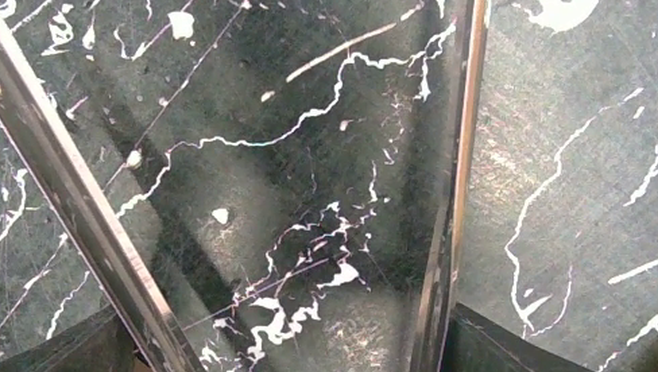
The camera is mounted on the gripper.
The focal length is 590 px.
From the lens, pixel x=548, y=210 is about 16 centimeters away.
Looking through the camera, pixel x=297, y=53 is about 14 centimeters away.
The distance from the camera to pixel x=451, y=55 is 14 centimeters.
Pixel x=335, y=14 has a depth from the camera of 14 centimeters.
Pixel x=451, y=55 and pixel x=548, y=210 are 5 centimeters apart.
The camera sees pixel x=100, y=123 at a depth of 15 centimeters.
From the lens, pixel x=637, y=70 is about 15 centimeters away.
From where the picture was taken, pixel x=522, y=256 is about 16 centimeters away.
